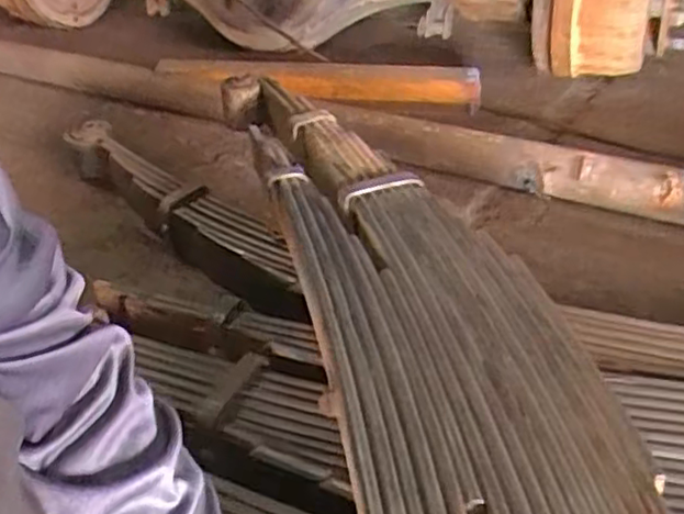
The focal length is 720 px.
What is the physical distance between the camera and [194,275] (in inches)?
36.03

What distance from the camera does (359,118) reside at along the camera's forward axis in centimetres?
114.5

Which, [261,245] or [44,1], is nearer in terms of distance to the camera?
[261,245]

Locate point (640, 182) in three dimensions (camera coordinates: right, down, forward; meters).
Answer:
(0.396, -0.100, 0.972)

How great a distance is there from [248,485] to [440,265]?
10.03 inches

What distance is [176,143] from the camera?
1257 mm

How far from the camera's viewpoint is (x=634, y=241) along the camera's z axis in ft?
3.12

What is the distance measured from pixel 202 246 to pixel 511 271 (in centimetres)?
39.9

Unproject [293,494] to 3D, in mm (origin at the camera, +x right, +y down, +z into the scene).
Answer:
(-37, 179, 555)

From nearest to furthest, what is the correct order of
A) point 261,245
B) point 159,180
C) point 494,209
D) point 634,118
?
point 261,245 < point 159,180 < point 494,209 < point 634,118

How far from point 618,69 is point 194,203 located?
0.86 m

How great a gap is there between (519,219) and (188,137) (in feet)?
1.91

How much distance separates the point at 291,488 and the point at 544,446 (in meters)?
0.19

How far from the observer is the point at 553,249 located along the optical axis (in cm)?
94.3

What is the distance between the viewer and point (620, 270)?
910 millimetres

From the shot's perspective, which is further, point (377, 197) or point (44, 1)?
point (44, 1)

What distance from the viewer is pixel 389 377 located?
1.804 ft

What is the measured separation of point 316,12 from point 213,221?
0.72 metres

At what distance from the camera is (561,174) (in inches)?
39.73

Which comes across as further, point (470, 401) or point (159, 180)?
point (159, 180)

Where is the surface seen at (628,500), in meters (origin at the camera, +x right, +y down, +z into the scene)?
(0.174, 0.147, 0.458)

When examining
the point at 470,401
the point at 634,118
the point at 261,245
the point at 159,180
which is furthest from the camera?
the point at 634,118

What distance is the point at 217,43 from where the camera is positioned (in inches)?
62.00
